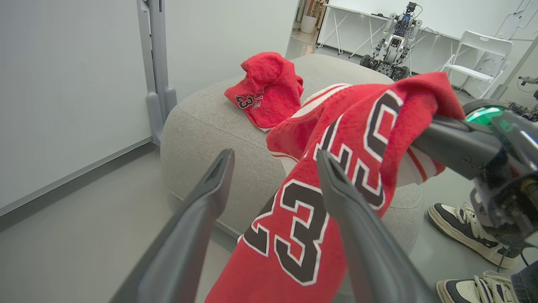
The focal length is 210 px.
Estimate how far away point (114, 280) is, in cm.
42.4
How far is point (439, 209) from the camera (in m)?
0.73
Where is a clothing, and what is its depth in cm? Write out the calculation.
Pixel: (266, 94)
Edge pixels: (245, 112), (292, 63)
Size in pixels = √((292 − 245)² + (112 − 63)²) = 68 px
Real size ≈ 12.7 cm
Depth = focal length × real size / size in pixels = 210 × 12.7 / 68 = 39.2 cm
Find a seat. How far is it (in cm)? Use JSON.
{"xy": [473, 39], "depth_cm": 163.9}
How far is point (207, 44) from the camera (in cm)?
75.6
